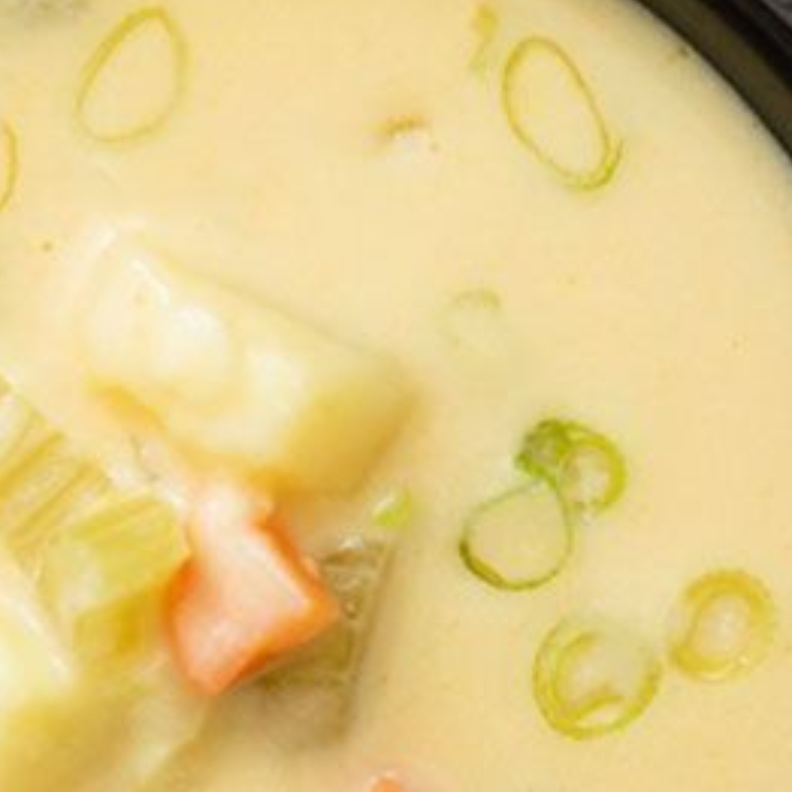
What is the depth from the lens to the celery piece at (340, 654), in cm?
67.5
